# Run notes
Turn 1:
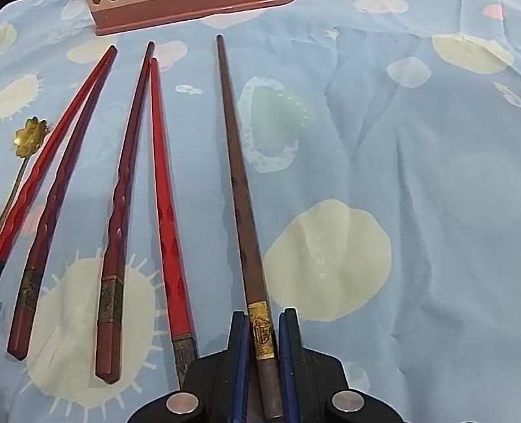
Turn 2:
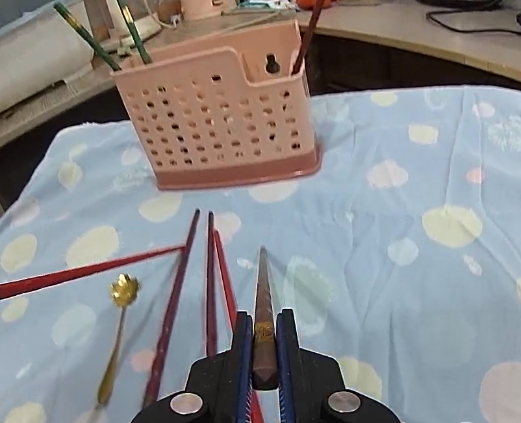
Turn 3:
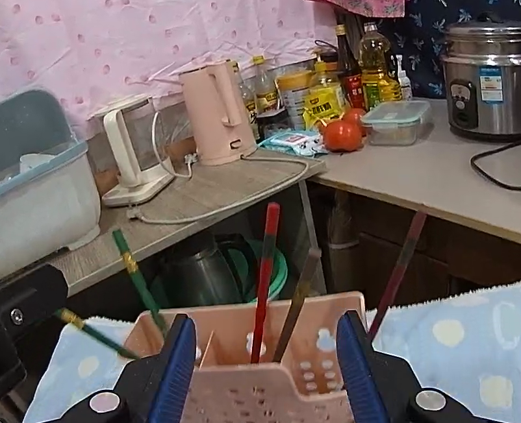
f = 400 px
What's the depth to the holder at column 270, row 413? 27.3 cm
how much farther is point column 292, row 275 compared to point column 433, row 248 23.4 cm
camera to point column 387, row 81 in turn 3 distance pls 102.1 cm
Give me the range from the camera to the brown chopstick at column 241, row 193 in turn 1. 16.5 cm
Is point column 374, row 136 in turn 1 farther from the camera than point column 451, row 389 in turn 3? no
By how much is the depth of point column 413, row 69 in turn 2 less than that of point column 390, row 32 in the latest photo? 46.3 cm
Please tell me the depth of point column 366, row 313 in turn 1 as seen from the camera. 12.5 cm
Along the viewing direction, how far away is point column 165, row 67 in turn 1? 24.8 cm
